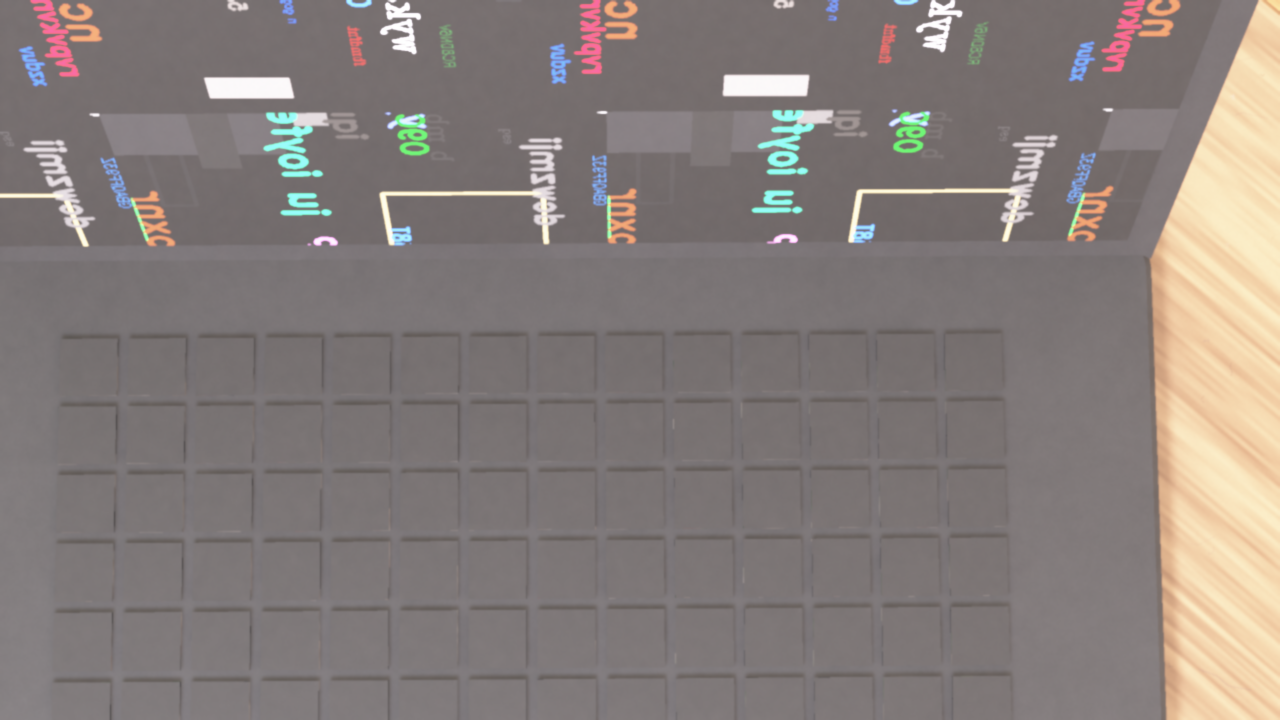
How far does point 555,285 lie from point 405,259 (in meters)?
0.043

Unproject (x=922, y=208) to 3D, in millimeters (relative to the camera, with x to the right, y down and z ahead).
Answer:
(76, -41, 607)

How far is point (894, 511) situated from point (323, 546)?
6.24 inches

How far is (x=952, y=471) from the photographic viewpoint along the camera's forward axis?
2.046ft

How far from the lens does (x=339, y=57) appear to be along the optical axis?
54.2cm

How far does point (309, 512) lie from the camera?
2.037 feet

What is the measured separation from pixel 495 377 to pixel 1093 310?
0.554 ft

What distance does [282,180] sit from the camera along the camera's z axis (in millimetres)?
592

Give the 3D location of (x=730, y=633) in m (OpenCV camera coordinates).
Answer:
(0.025, 0.075, 0.618)

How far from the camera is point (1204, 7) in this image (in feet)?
1.729

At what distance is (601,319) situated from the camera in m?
0.629

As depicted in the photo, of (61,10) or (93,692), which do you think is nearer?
(61,10)

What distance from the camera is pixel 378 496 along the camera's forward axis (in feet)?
2.039

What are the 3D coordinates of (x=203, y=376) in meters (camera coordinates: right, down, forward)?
(-0.122, 0.005, 0.625)

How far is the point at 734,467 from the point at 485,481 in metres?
0.069

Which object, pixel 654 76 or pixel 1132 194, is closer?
pixel 654 76

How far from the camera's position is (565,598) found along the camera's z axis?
619 mm

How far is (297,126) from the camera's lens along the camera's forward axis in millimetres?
569

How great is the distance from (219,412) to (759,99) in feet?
0.587

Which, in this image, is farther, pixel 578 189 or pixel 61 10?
pixel 578 189

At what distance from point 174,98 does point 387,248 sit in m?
0.088
